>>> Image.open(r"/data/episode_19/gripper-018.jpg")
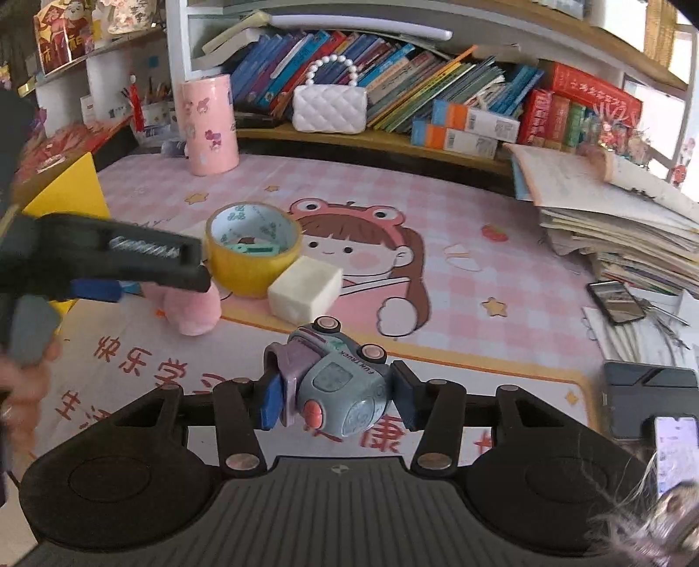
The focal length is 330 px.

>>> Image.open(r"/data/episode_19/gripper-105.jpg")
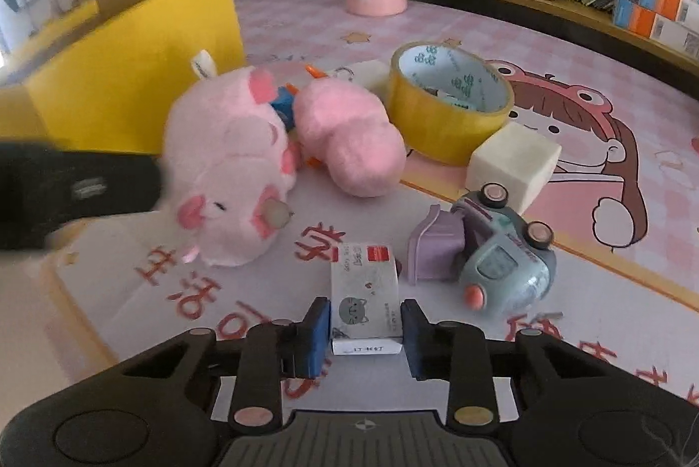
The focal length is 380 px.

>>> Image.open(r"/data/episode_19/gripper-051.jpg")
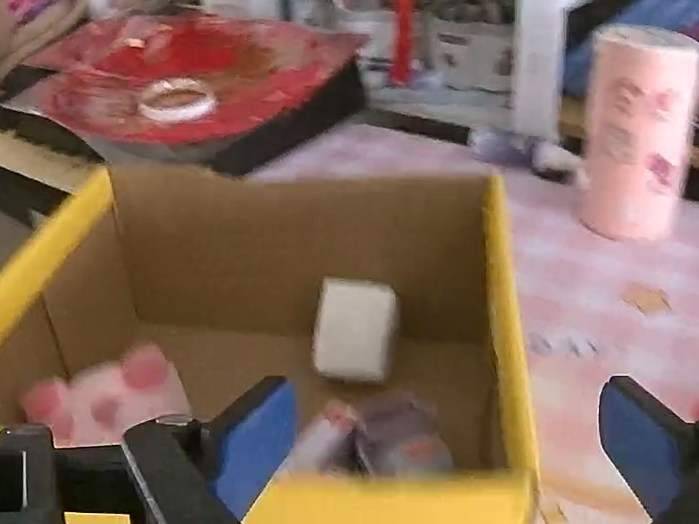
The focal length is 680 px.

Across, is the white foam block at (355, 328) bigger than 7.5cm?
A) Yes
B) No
B) No
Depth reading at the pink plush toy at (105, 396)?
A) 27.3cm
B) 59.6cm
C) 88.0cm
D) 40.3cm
A) 27.3cm
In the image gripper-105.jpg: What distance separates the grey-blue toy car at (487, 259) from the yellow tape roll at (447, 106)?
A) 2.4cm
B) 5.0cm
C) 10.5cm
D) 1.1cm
C) 10.5cm
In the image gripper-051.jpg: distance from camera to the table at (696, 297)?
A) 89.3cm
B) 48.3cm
B) 48.3cm
